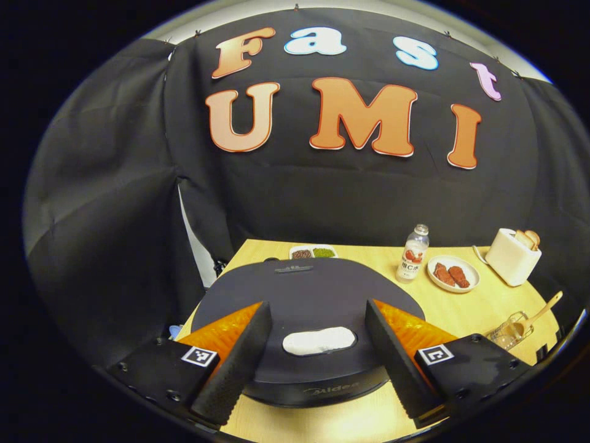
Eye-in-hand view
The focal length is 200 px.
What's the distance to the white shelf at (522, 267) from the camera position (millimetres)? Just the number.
Not in frame.

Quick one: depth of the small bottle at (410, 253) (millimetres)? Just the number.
452

